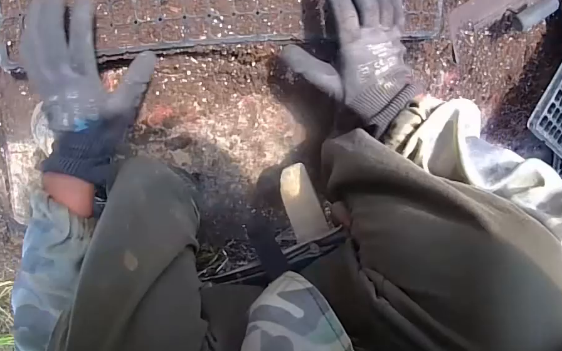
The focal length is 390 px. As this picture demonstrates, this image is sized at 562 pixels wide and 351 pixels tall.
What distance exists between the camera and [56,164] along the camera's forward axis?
331 millimetres

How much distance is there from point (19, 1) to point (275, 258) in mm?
385

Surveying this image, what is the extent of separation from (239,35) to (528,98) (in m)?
0.554

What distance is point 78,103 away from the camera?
0.310 metres

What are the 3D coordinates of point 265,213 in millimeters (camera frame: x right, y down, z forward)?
(-23, 57, 575)

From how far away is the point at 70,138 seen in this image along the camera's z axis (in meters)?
0.320

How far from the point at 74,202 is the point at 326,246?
262mm

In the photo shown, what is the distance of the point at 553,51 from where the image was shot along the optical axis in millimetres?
535

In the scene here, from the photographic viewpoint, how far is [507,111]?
23.93 inches

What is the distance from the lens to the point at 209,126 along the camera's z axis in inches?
19.05

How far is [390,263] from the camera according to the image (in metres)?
0.245

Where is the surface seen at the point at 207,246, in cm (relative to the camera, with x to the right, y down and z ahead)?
(-11.3, 11.1, 58.5)

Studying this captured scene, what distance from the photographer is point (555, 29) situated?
0.512 metres

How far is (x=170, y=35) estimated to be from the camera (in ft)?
1.209

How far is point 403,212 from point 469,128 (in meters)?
0.170

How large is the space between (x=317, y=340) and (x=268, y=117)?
32.5 cm

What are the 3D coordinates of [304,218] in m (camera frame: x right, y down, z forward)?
(0.026, 0.049, 0.435)
